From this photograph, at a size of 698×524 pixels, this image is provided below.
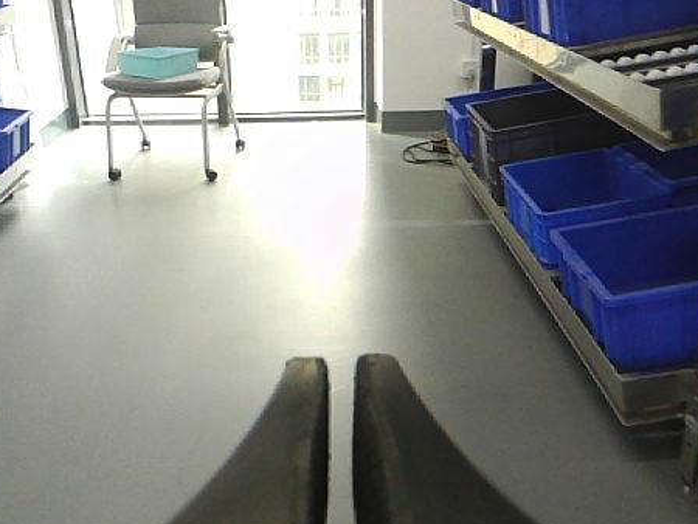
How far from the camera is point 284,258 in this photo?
8.494ft

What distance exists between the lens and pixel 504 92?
2.911 meters

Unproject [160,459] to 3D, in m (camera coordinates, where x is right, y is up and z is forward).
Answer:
(-0.398, -0.417, 1.637)

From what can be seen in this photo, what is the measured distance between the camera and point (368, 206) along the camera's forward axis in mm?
3018

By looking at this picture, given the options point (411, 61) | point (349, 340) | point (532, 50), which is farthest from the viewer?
point (411, 61)

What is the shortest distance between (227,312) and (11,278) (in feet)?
2.568

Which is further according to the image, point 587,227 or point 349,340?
point 349,340

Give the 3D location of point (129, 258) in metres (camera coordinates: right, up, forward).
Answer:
(-0.755, 0.013, 2.621)

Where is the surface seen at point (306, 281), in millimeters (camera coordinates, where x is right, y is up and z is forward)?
(-136, -62, 2409)

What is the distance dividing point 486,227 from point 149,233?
48.56 inches

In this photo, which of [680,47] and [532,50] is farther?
[532,50]

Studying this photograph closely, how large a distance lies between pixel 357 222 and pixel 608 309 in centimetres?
150.2

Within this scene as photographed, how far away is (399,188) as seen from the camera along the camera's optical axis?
3219 mm

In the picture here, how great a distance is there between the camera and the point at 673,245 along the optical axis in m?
1.748

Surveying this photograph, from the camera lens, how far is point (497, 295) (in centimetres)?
226.7

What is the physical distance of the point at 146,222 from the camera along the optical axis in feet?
9.582

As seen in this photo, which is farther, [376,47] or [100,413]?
[376,47]

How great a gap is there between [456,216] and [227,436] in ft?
4.832

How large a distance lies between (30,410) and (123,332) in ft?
1.234

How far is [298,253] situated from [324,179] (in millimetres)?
822

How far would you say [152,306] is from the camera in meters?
2.283

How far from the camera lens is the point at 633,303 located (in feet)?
4.711

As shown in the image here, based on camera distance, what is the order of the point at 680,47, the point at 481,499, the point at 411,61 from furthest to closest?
1. the point at 411,61
2. the point at 680,47
3. the point at 481,499
